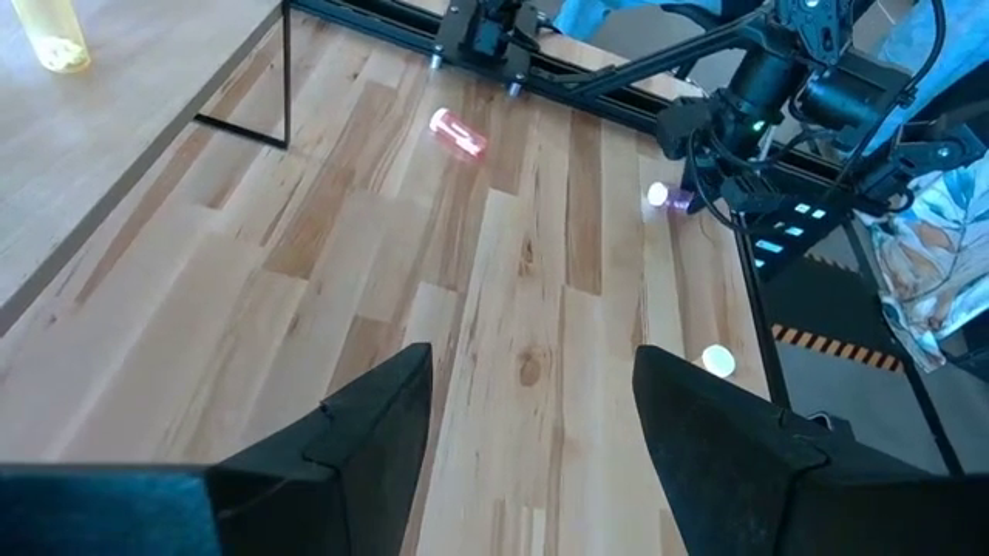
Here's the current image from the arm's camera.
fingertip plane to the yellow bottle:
188 mm.
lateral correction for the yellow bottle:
Left by 241 mm.
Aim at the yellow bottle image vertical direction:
Up.
